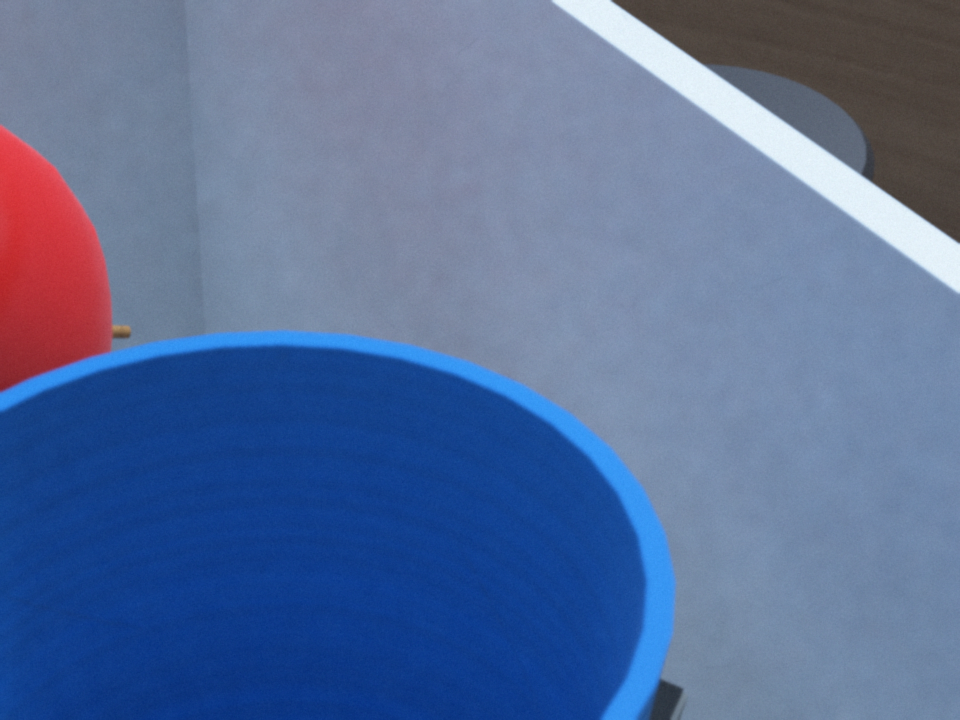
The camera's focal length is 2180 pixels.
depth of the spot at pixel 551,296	40 cm.
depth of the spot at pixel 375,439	27 cm.
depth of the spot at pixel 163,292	54 cm.
